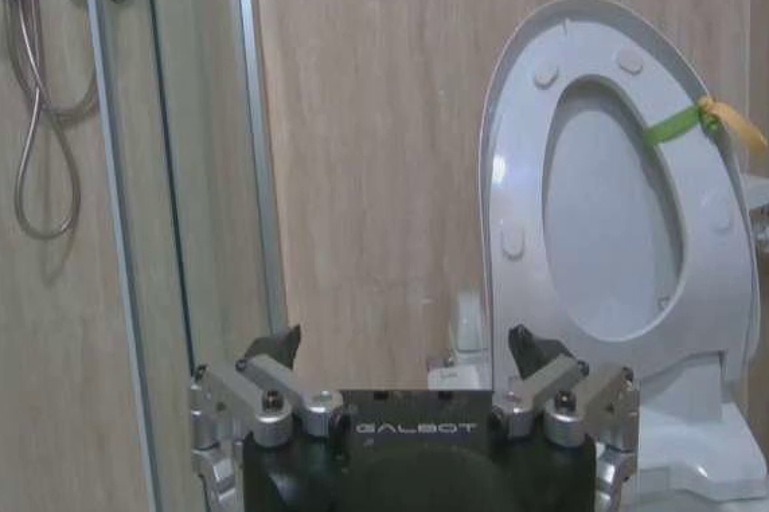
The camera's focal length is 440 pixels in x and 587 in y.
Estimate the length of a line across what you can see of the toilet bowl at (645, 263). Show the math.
Physical span ≈ 37.7 cm
Opposite edges: (484, 289), (752, 246)
Span in pixels = √((752 - 484)² + (289 - 246)²) = 271 px
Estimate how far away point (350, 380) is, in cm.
96.4
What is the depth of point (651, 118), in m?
0.660
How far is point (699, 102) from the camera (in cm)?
64.6
